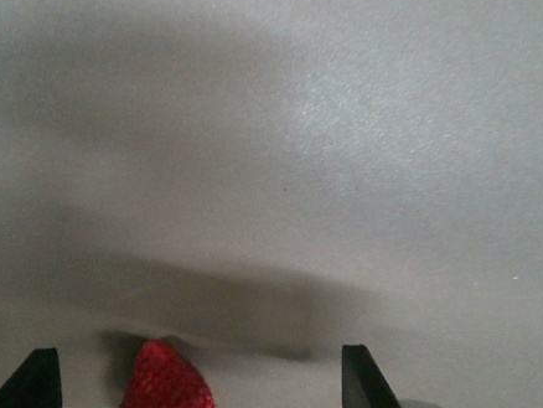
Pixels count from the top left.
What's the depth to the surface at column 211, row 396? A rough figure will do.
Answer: 0.16 m
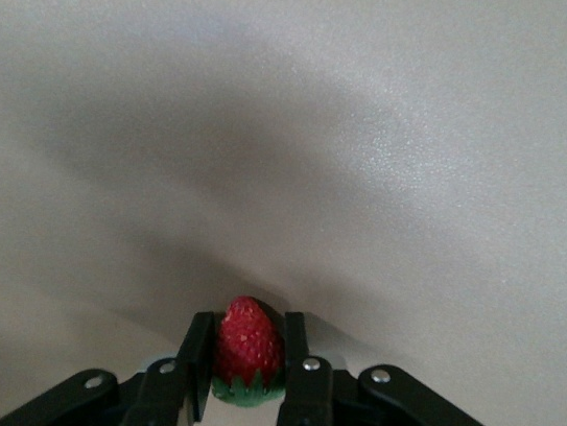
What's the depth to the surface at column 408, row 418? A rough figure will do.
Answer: 0.09 m
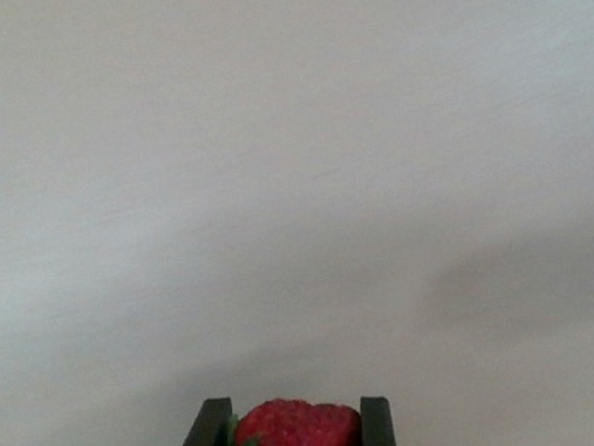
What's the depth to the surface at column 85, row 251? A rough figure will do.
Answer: 0.27 m
